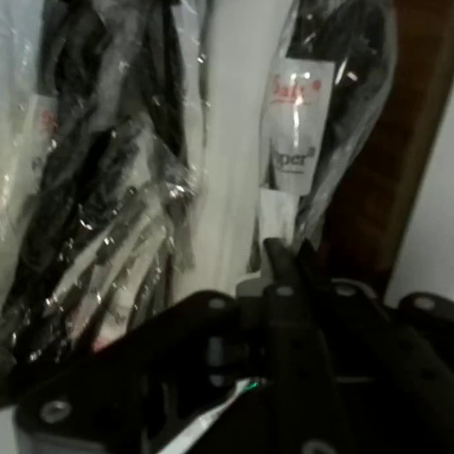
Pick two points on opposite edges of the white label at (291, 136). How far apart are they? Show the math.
Physical size: about 4.1 cm
Edges: (282, 190), (304, 60)
Size in the image = sqrt((304 - 282)^2 + (190 - 60)^2) = 132 px
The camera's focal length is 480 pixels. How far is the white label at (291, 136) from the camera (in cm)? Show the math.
Depth = focal length * physical size / size in the image = 480 * 4.1 / 132 = 14.9 cm
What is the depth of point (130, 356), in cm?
9.9
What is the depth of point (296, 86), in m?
0.15
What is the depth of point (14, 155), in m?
0.21
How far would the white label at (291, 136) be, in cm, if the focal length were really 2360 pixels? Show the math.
Depth = focal length * physical size / size in the image = 2360 * 4.1 / 132 = 73.3 cm
